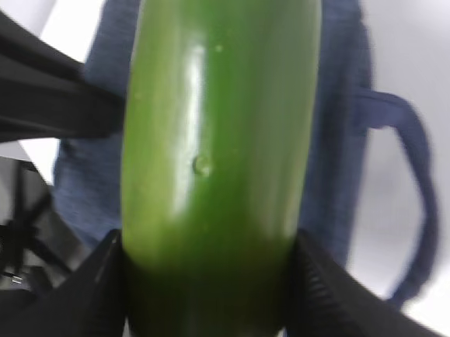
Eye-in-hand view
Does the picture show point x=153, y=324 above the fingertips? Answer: No.
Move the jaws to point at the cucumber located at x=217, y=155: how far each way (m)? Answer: 0.002 m to the right, then 0.042 m up.
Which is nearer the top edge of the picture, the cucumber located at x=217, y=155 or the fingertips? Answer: The cucumber located at x=217, y=155.
